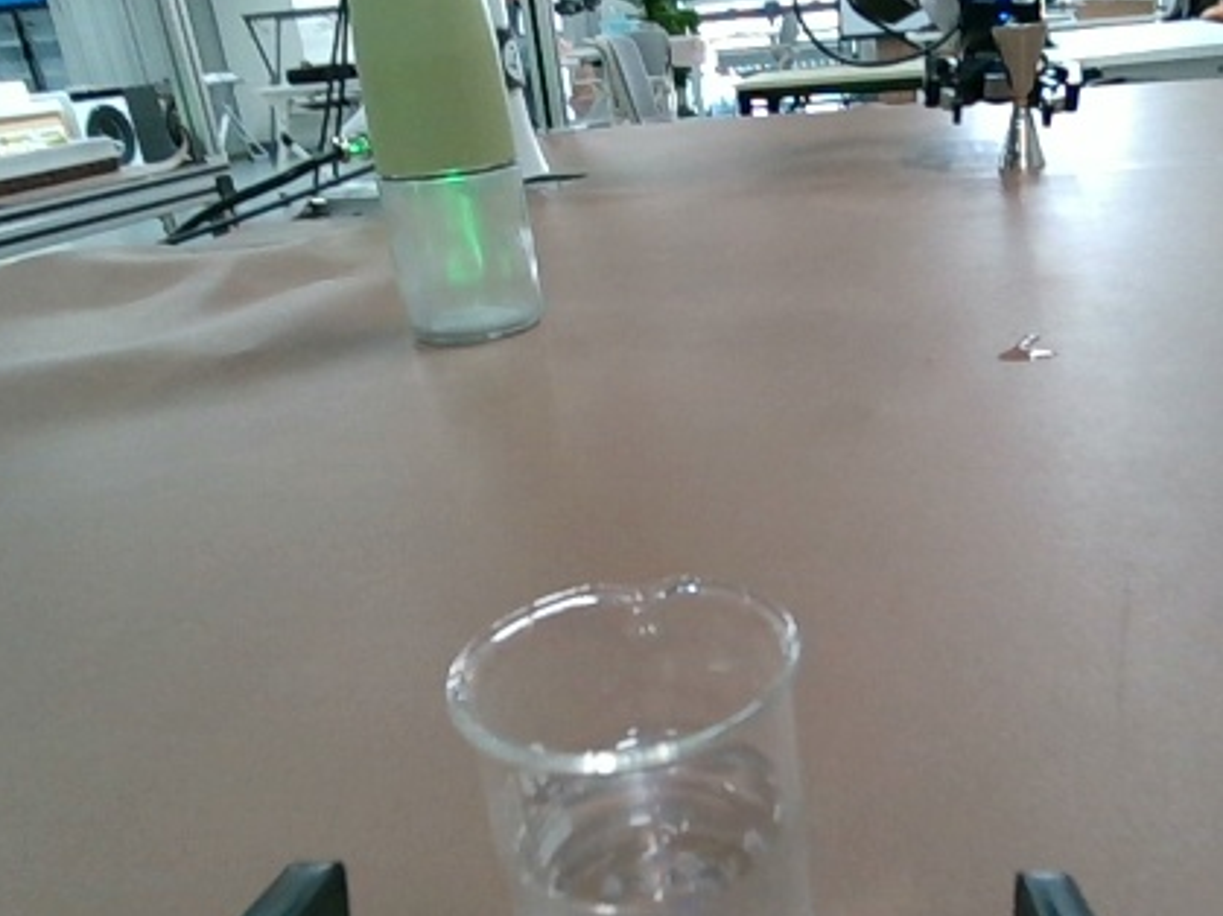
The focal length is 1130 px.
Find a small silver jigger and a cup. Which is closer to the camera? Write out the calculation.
Small silver jigger: at (1023, 39), depth: about 93.6 cm
Cup: at (626, 710), depth: about 18.5 cm
Compare the depths: 18.5 < 93.6
Answer: cup
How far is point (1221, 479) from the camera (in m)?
0.342
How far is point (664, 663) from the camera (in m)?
0.191
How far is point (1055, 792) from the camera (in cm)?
21.6
